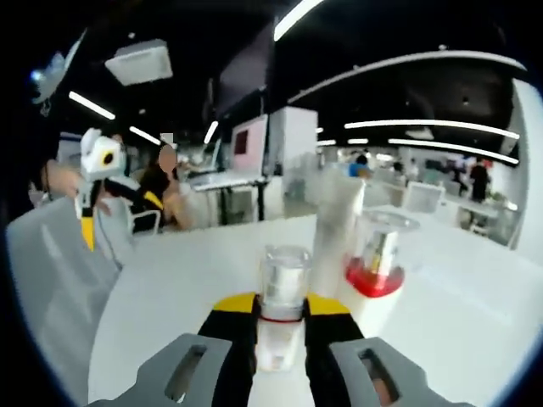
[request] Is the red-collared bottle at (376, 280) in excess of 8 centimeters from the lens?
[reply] yes
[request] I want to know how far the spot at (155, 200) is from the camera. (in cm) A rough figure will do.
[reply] about 27 centimeters
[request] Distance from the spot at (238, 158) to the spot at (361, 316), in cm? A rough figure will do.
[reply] about 82 centimeters
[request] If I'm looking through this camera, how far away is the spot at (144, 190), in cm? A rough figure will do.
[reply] about 26 centimeters
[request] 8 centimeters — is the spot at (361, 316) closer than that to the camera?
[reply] no
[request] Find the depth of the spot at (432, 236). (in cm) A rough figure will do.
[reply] about 48 centimeters
